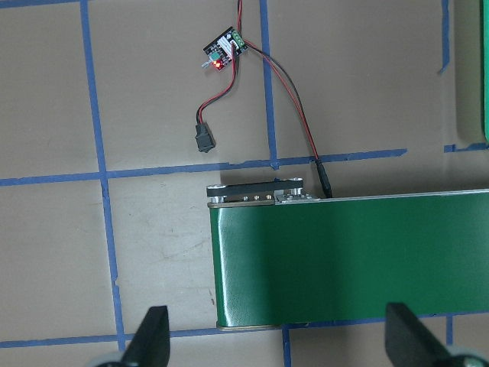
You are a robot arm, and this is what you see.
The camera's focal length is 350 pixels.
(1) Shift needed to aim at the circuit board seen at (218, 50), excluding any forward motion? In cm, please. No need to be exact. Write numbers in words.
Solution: Left by five centimetres, up by twenty centimetres.
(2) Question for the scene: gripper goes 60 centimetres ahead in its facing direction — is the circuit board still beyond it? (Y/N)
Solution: N.
